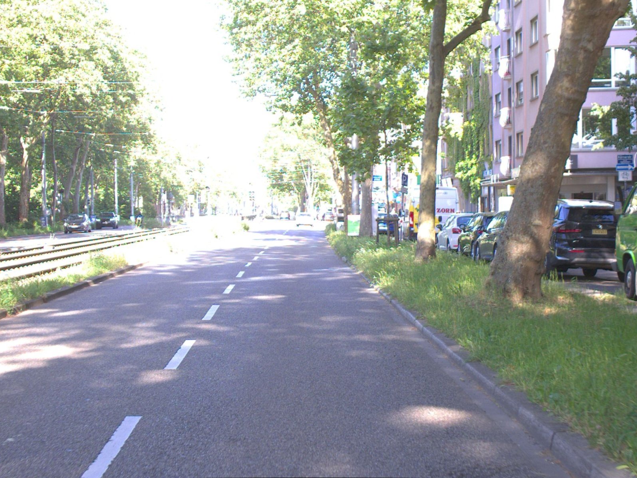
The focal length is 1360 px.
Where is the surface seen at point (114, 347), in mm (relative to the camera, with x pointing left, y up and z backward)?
(2252, -1185, -15045)

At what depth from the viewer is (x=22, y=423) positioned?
962 cm

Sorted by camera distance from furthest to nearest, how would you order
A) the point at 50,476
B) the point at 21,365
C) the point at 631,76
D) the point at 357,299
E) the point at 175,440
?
the point at 631,76 → the point at 357,299 → the point at 21,365 → the point at 175,440 → the point at 50,476

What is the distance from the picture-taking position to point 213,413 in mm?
10268

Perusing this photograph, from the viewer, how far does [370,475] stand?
26.4 ft

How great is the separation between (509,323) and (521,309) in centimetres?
256

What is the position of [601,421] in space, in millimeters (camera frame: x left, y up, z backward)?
(-1757, -1124, -8481)

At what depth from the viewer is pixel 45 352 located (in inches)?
565

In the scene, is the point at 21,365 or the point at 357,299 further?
the point at 357,299

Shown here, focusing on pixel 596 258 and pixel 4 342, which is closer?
pixel 4 342

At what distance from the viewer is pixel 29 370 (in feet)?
41.9

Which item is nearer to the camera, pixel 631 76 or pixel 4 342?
pixel 4 342

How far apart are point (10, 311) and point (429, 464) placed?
1145 cm

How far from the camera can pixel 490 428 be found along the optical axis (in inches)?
383

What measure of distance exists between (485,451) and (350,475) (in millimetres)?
1250

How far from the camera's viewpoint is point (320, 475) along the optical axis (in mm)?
7917

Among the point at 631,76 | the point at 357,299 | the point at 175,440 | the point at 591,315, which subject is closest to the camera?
the point at 175,440

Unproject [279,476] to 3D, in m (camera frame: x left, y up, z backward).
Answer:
(0.23, -1.37, -7.94)

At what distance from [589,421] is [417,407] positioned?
89.4 inches

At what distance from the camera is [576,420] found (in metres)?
9.05

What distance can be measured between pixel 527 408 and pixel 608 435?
1874 mm

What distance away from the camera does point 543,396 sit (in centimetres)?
1048

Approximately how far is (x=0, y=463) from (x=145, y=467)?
0.87 metres
